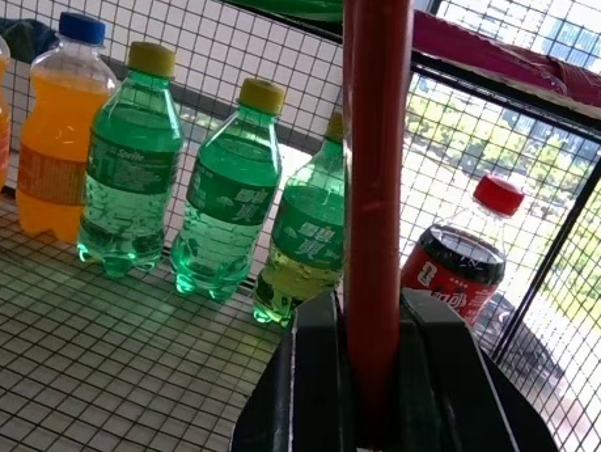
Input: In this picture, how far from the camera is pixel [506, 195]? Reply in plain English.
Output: The estimated depth of pixel [506, 195] from the camera is 12.5 inches.
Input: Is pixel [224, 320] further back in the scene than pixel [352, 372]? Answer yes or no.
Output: Yes.
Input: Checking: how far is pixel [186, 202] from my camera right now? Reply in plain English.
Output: The distance from the camera to pixel [186, 202] is 14.3 inches.
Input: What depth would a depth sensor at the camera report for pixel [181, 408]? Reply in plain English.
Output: Seen from the camera, pixel [181, 408] lies at a depth of 10.8 inches.
